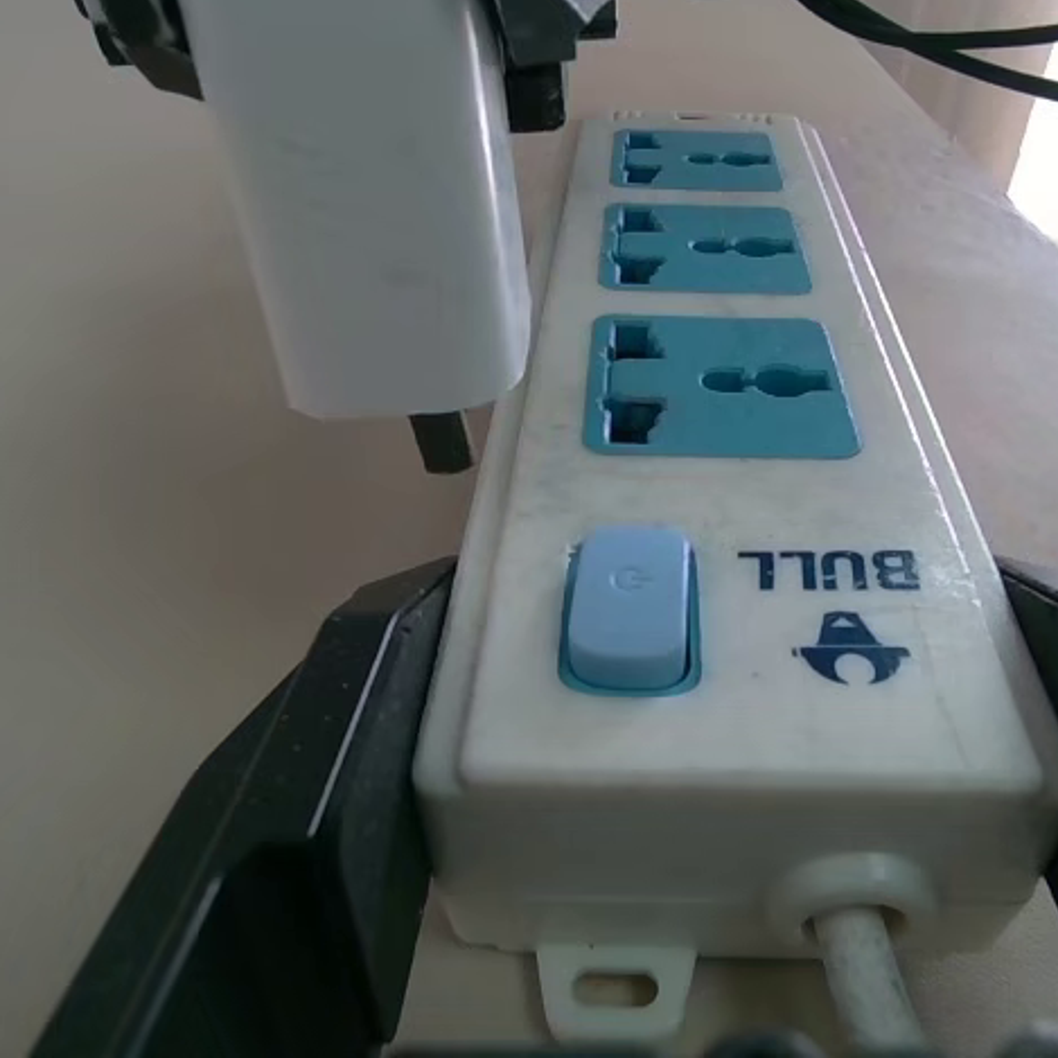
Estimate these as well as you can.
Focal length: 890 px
Question: From the camera's view, the space between the switch @ [632, 612] and the charger @ [386, 188] lies on which side of the switch @ [632, 612], right or left?
Answer: Left

Question: If you stood behind the lens, would the charger @ [386, 188] be on your right compared to the switch @ [632, 612]?
Answer: No

